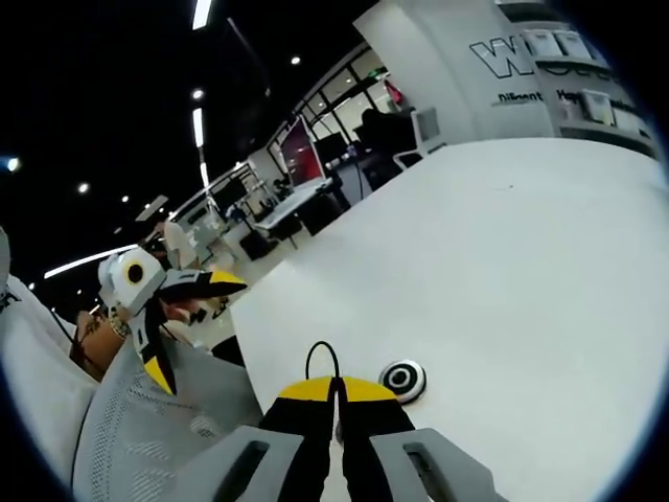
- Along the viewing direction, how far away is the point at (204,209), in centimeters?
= 431.4
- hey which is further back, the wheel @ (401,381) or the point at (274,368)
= point at (274,368)
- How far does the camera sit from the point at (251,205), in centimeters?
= 398.9
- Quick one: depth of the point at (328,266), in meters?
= 0.445
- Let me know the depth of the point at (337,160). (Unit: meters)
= 2.434
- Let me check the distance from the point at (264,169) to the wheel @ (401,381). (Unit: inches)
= 207.6
